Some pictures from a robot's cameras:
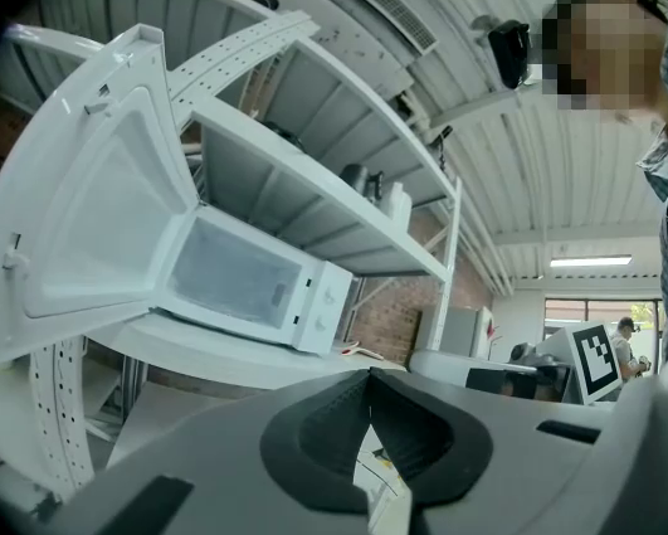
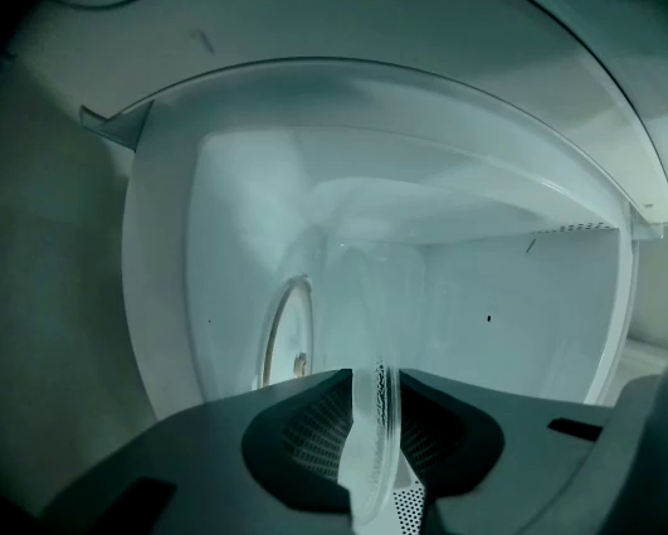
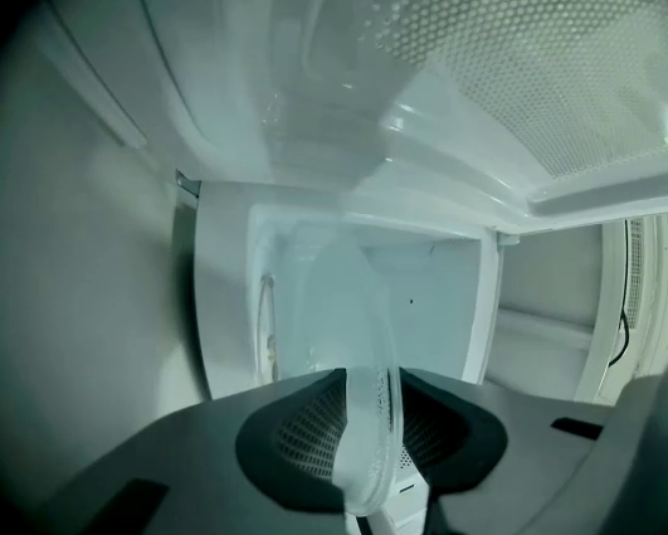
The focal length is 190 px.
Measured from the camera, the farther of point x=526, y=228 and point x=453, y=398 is point x=526, y=228.
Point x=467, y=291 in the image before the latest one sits 7.0 inches from the camera.
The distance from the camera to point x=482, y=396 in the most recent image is 1.9 inches.
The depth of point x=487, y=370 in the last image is 9.1 inches.
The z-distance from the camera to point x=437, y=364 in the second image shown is 9.0 inches.
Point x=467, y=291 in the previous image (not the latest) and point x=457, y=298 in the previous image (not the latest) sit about 0.9 inches from each other.
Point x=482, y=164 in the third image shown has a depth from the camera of 2.5 inches.
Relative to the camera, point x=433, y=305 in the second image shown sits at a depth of 9.9 inches.
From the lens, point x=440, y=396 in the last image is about 2.2 inches away.
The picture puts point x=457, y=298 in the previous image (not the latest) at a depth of 7.8 inches.
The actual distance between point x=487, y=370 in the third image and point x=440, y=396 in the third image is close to 12.0 inches.
